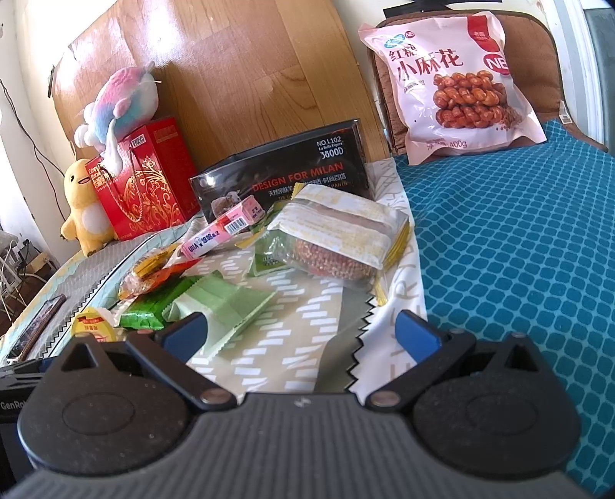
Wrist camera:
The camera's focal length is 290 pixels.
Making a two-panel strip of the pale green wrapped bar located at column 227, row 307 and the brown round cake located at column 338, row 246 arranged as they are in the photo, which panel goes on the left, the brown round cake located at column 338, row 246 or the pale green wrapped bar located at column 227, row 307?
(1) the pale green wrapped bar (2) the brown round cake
(1) the pale green wrapped bar
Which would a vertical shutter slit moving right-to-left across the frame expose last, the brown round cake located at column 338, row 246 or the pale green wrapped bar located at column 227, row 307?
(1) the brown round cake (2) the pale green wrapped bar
(2) the pale green wrapped bar
